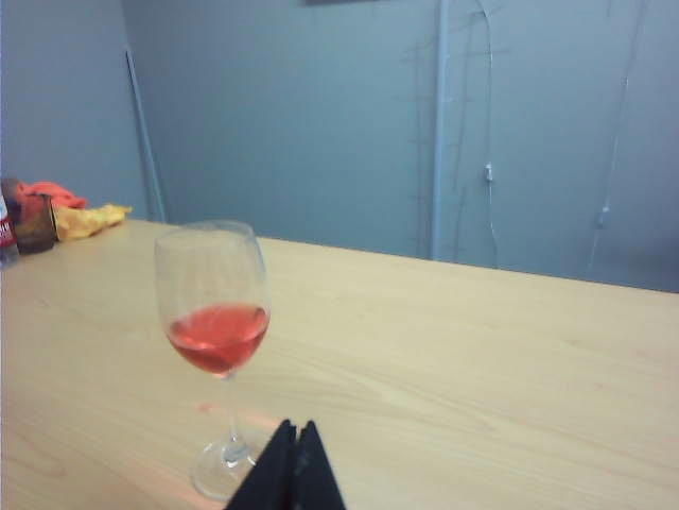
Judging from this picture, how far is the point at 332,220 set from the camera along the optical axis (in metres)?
2.242

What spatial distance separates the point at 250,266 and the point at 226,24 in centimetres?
215.0

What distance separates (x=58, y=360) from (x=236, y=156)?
6.327 feet

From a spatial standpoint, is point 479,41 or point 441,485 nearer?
point 441,485

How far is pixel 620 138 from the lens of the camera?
62.96 inches

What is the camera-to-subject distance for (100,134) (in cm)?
240.9

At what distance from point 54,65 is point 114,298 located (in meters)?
1.940

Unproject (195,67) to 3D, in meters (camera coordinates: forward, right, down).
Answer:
(2.319, -0.717, -0.889)

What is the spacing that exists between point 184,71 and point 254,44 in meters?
0.452

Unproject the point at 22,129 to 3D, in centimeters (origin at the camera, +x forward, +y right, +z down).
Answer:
(209.3, -139.7, -53.8)

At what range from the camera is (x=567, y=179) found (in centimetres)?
170.9

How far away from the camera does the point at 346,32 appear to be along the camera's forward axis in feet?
6.285

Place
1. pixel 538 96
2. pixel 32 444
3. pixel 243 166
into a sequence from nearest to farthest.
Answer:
pixel 32 444
pixel 538 96
pixel 243 166

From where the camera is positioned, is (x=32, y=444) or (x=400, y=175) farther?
(x=400, y=175)

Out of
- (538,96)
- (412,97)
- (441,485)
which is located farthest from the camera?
(412,97)

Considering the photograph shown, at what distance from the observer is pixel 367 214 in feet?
7.025

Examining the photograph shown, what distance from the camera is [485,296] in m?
0.672

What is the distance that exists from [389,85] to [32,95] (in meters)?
1.544

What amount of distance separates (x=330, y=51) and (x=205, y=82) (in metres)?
0.704

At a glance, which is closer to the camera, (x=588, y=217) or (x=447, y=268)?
(x=447, y=268)

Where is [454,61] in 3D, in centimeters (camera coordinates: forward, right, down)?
(176.7, 39.8, -70.1)

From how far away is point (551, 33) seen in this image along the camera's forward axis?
159.9cm

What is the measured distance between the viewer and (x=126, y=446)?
42.3 cm
